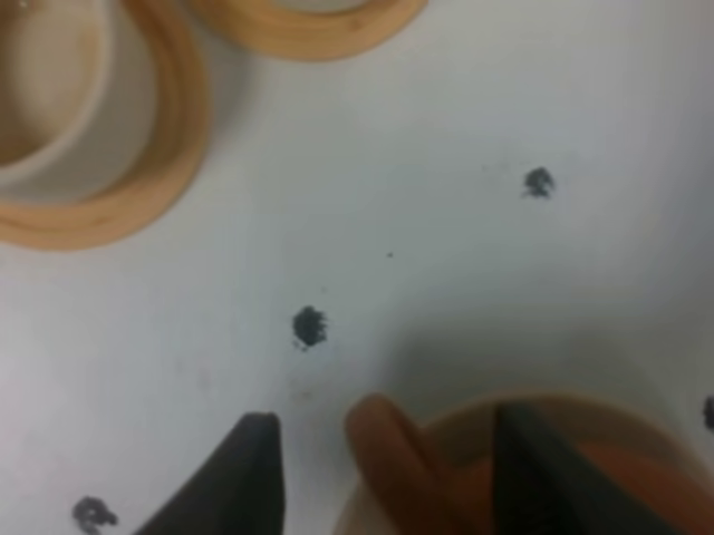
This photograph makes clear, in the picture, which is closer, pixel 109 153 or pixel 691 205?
pixel 109 153

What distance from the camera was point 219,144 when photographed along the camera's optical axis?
0.17m

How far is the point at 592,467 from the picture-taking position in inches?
3.82

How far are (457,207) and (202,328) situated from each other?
2.85 inches

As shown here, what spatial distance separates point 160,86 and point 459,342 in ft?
0.32

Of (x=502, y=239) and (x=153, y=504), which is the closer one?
(x=153, y=504)

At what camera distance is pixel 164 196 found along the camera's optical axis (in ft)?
0.55

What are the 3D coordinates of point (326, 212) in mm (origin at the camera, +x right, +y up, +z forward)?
(-8, 15, 174)

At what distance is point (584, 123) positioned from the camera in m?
0.18

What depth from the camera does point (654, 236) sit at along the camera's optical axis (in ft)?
0.59

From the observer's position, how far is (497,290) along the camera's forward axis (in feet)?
0.58

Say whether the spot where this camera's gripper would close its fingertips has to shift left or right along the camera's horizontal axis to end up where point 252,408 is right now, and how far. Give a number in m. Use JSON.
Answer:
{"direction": "left", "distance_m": 0.030}

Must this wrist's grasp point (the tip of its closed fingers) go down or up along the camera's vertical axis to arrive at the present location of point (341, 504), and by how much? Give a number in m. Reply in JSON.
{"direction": "down", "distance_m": 0.030}

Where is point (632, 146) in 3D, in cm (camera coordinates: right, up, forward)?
(7.2, 3.2, 18.0)

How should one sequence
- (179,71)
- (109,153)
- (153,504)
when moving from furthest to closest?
(179,71) → (109,153) → (153,504)

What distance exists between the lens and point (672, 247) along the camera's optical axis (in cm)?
18.1

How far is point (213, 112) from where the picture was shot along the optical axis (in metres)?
0.17

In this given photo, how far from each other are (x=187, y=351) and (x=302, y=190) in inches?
1.98

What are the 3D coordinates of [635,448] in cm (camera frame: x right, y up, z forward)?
(4.2, -2.7, 10.5)

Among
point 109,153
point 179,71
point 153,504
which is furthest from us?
point 179,71

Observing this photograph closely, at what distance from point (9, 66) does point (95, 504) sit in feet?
0.39

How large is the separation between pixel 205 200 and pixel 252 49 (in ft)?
0.13

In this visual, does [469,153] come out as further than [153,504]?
Yes

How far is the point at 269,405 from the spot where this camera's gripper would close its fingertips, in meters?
0.06

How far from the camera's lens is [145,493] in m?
0.10

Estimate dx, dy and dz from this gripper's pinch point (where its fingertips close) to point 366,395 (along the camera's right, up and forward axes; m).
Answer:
(-0.001, -0.003, 0.055)

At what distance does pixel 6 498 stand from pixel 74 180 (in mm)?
84
